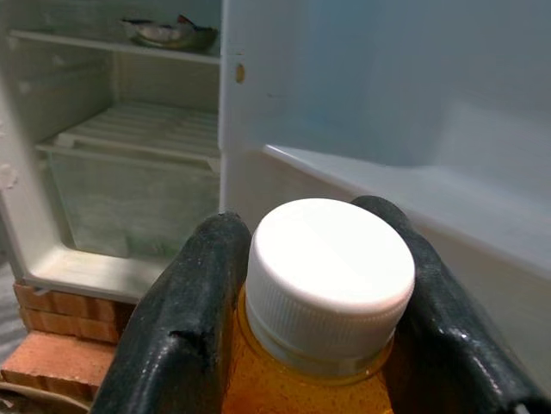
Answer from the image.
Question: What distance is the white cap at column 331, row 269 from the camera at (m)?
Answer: about 0.059 m

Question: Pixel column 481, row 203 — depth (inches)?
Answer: about 8.9 in

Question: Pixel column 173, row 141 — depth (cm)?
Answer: about 61.0 cm

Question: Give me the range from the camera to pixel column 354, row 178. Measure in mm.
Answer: about 246 mm

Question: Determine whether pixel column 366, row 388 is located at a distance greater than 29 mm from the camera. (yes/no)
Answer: yes

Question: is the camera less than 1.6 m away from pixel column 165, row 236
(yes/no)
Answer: yes

